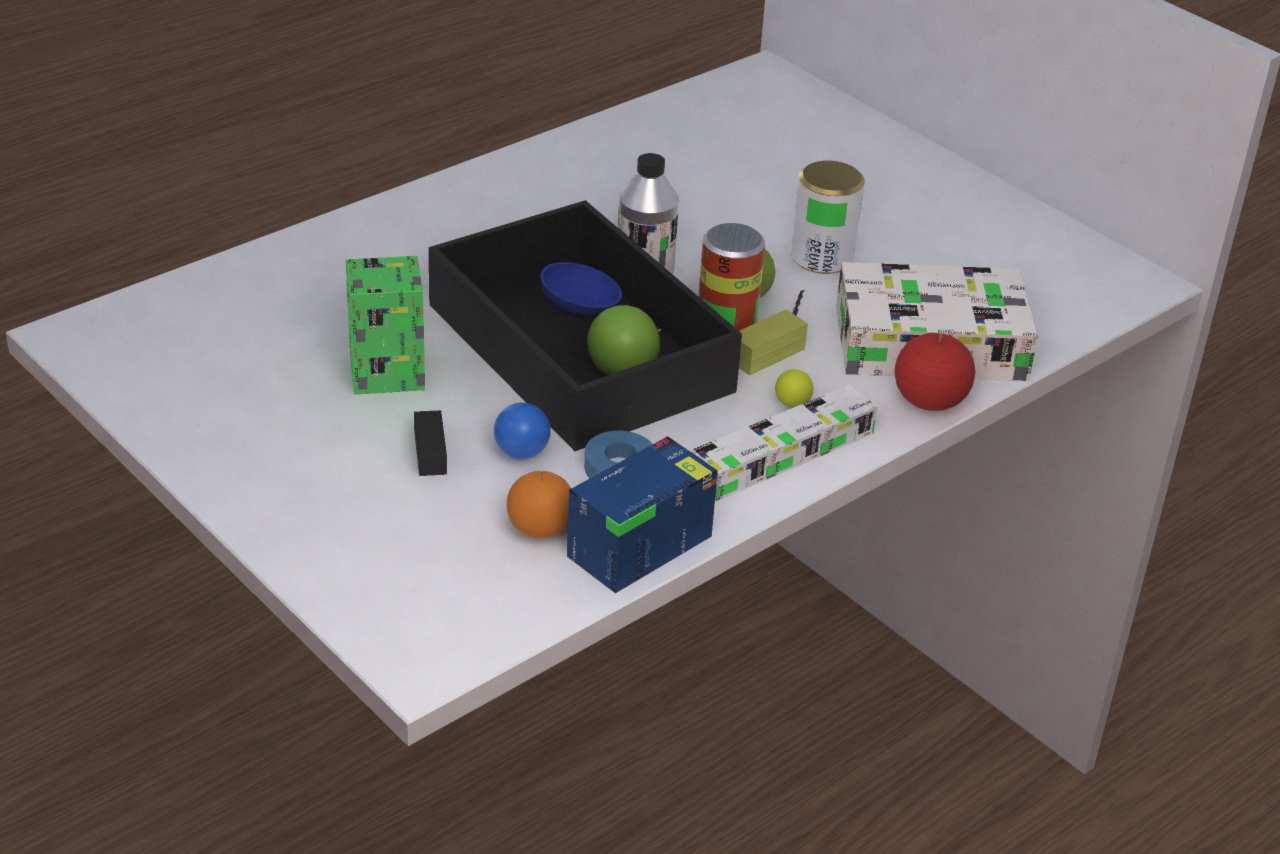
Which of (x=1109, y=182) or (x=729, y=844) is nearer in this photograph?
(x=1109, y=182)

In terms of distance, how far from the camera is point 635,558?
6.153ft

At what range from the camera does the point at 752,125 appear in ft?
8.51

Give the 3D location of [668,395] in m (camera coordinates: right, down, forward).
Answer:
(0.029, -0.032, 2.080)

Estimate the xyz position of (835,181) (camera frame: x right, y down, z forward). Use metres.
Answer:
(0.218, -0.274, 2.276)

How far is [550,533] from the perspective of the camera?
191.4 cm

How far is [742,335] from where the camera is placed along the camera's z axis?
216.3 cm

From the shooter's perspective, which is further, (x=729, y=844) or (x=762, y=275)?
(x=729, y=844)

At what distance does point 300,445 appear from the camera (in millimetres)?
2033

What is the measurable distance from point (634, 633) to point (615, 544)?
1.17 metres

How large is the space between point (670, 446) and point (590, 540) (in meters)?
0.12

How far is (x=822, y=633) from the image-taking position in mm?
3017

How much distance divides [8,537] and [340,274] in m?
1.08

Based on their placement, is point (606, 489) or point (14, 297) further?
point (14, 297)

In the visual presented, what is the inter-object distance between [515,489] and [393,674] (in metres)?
0.23

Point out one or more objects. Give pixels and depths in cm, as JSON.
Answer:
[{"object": "box", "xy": [788, 439], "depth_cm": 201.9}]

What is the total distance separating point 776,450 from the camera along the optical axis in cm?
200.8

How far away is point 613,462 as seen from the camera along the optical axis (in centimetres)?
200.5
